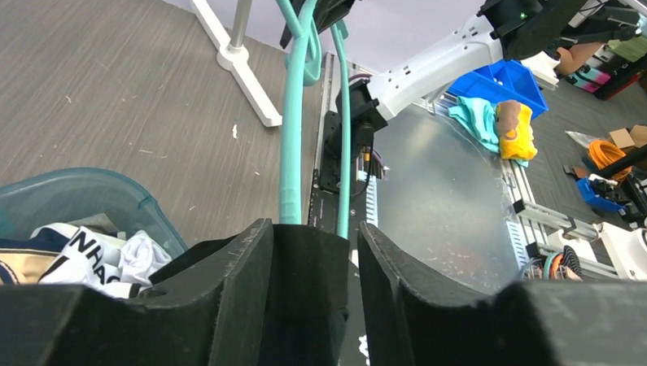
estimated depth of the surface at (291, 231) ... 14.1cm
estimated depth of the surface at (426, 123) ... 87.8cm
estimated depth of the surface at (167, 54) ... 64.6cm
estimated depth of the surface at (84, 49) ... 57.4cm
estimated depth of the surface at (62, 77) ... 52.9cm
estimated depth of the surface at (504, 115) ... 91.7cm
